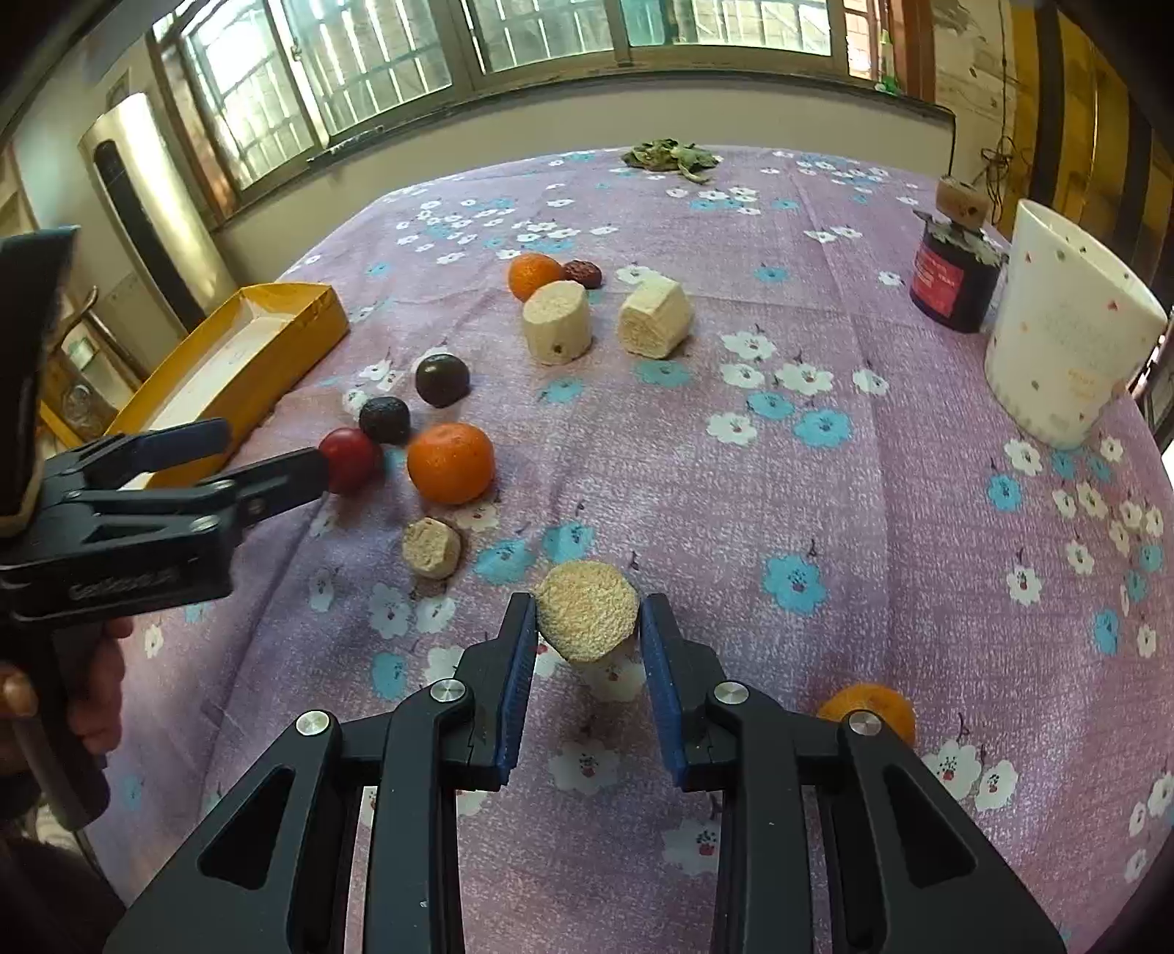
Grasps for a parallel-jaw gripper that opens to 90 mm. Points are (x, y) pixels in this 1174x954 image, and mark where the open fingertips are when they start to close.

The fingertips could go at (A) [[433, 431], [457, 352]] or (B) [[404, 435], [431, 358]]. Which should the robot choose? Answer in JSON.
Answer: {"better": "A", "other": "slips"}

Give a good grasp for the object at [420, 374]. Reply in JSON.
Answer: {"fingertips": [[406, 382], [492, 396]]}

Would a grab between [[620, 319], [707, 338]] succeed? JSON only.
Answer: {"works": true}

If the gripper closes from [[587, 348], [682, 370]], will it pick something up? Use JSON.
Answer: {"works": false, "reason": "slips"}

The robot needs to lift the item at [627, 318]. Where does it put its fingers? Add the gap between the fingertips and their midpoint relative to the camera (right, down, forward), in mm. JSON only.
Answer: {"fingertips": [[614, 318], [701, 352]], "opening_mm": 55, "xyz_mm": [36, -78, 213]}

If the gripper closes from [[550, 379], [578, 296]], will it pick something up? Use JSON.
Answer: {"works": true}

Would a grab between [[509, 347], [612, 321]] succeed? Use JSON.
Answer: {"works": true}

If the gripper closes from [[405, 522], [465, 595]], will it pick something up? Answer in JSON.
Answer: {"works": true}

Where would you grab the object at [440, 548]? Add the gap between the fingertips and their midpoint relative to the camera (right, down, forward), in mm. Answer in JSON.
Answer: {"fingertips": [[391, 569], [482, 531]], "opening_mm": 41, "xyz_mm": [-57, 23, 166]}

